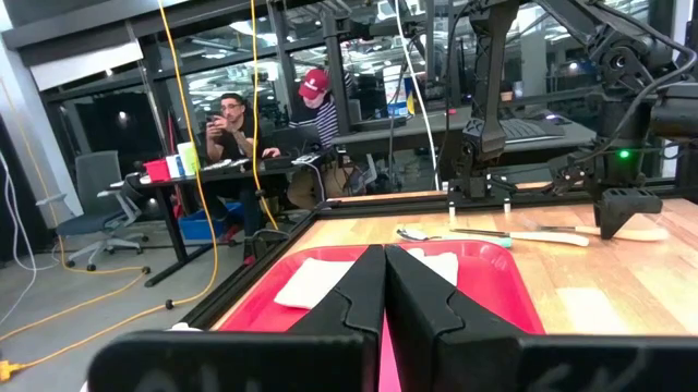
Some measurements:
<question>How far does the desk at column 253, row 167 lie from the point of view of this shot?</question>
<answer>2.456 m</answer>
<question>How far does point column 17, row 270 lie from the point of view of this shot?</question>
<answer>3.903 m</answer>
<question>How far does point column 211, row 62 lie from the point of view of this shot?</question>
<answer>3.942 m</answer>
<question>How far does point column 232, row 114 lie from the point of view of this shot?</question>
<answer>3.148 m</answer>
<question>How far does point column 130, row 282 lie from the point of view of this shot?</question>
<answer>3.172 m</answer>
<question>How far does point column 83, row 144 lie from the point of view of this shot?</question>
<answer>4.564 m</answer>
